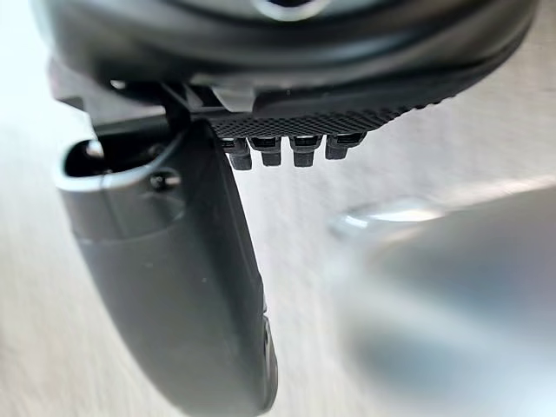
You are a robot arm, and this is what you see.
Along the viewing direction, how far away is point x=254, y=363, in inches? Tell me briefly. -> From the lens, point x=254, y=363 is about 3.0 in away.
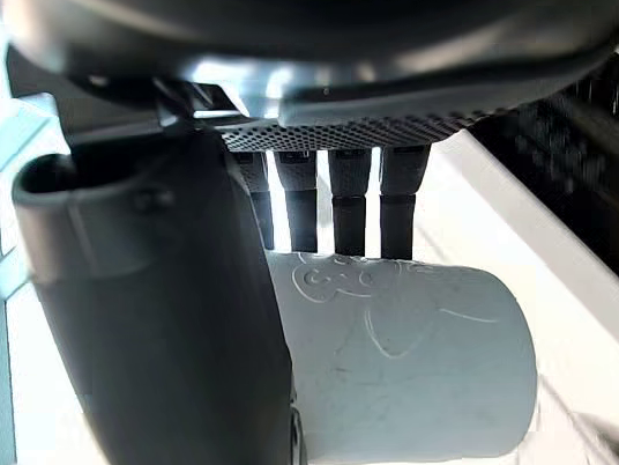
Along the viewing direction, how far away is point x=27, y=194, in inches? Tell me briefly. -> From the lens, point x=27, y=194 is about 1.8 in away.
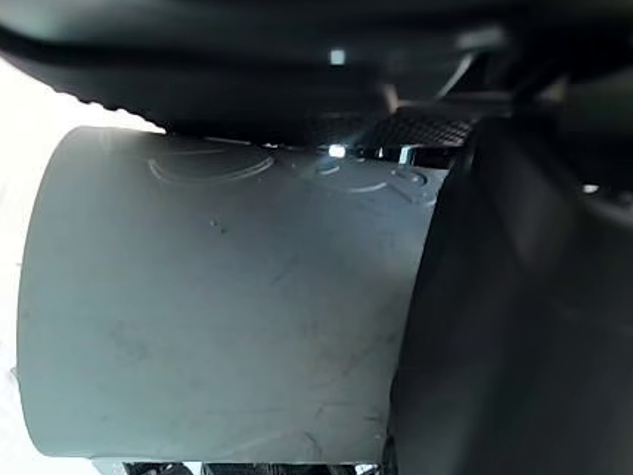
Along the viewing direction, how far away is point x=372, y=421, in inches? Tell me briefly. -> From the lens, point x=372, y=421 is about 3.0 in away.
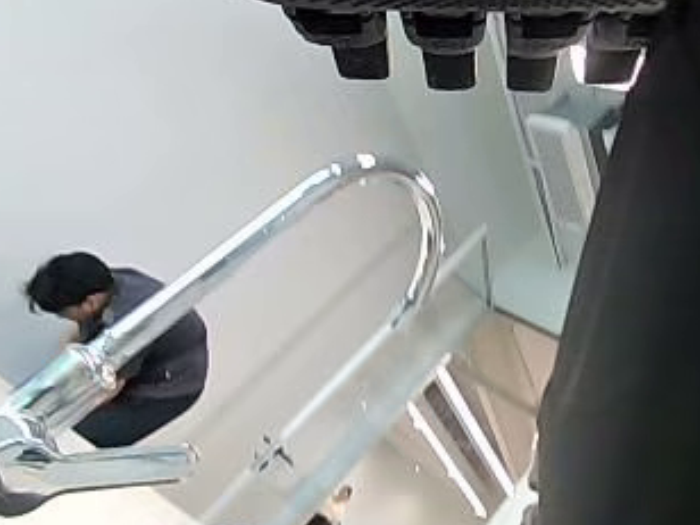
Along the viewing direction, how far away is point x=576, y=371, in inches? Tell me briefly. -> From the lens, point x=576, y=371 is about 2.7 in away.
